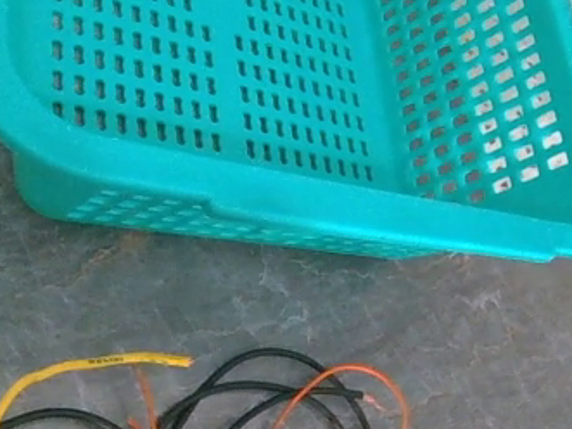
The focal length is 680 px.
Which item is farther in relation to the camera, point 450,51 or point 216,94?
point 450,51

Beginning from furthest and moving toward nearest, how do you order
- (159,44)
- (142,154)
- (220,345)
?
(159,44)
(220,345)
(142,154)

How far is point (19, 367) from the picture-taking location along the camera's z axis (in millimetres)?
232

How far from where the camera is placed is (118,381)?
249 millimetres

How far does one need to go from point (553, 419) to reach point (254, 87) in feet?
0.796

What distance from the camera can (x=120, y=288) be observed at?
265 millimetres

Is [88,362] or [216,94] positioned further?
[216,94]

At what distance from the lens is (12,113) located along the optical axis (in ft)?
0.507

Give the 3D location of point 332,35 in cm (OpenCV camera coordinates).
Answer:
(2.6, -10.0, 39.3)

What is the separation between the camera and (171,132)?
0.304 m

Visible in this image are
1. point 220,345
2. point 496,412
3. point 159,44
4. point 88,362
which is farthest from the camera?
point 496,412

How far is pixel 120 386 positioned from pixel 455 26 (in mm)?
249

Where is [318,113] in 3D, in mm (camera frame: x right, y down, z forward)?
(17, -53, 365)

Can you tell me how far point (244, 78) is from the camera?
0.341 metres

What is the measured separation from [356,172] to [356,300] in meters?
0.071

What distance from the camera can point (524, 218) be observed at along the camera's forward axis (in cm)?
24.5

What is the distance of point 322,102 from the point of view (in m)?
0.365

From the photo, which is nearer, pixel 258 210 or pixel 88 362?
pixel 258 210

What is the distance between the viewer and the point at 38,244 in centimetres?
25.4

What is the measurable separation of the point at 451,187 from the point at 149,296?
0.164 m

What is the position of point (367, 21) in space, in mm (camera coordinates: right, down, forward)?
(47, -112, 409)

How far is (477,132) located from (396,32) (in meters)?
0.091

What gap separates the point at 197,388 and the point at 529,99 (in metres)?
0.201
